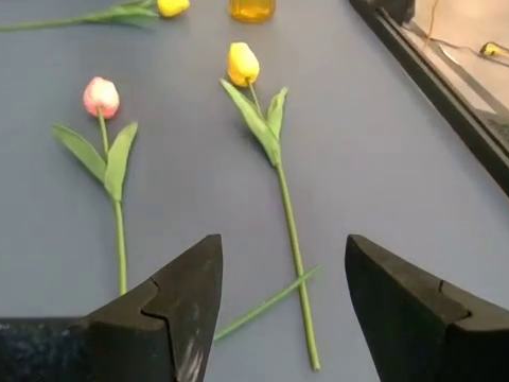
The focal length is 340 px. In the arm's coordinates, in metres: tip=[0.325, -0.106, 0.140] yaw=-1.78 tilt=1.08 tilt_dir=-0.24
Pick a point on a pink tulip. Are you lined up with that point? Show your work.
Pink tulip: at (101, 98)
Spot straight below the gripper: (260, 369)
Gap right in the image ≈ -0.156 m
Gap up in the image ≈ 0.233 m
Image right, in the arm's axes = (cos(yaw), sin(yaw)) = (cos(-1.78), sin(-1.78)) = (-0.208, -0.978)
Image up, in the arm's axes = (-sin(yaw), cos(yaw)) = (0.978, -0.208)
Move = gap right × image right + gap up × image up = -0.156 × (-0.208, -0.978) + 0.233 × (0.978, -0.208) = (0.260, 0.104) m
New position = tip + move = (0.325, -0.106) + (0.260, 0.104) = (0.585, -0.002) m
Distance to move = √(0.260² + 0.104²) = 0.280 m
Lined up (within 0.02 m)? 0.280 ≥ 0.02, so no
